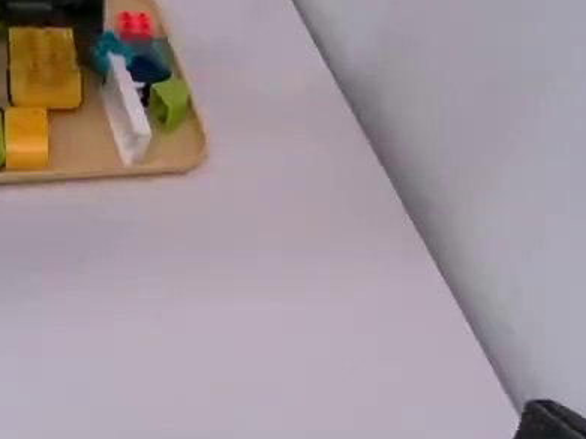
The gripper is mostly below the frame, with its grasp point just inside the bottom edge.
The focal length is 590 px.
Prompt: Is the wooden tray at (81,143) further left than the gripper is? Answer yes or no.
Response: yes

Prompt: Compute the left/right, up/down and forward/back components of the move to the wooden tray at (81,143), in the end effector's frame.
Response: left by 12.9 cm, down by 8.0 cm, forward by 39.2 cm

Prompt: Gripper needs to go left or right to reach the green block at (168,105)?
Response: left

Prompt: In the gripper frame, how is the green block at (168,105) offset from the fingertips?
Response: left by 5.9 cm, down by 5.6 cm, forward by 41.7 cm

